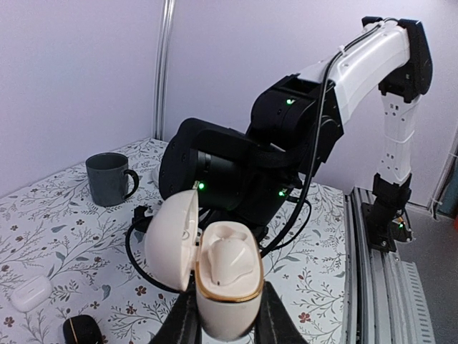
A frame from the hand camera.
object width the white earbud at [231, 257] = 1.3 cm
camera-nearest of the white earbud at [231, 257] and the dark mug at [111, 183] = The white earbud
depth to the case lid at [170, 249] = 6.5 cm
